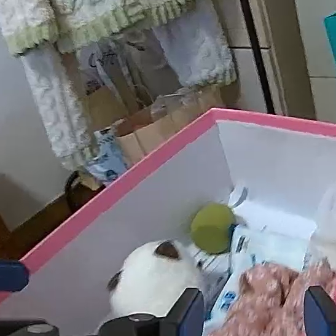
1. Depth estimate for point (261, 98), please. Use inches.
54.5 in
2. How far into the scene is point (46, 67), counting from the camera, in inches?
42.4 in
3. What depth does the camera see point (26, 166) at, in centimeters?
169.8 cm
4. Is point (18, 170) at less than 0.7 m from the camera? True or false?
False
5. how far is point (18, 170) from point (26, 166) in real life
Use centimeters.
3.6 cm
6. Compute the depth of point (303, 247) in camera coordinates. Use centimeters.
36.6 cm
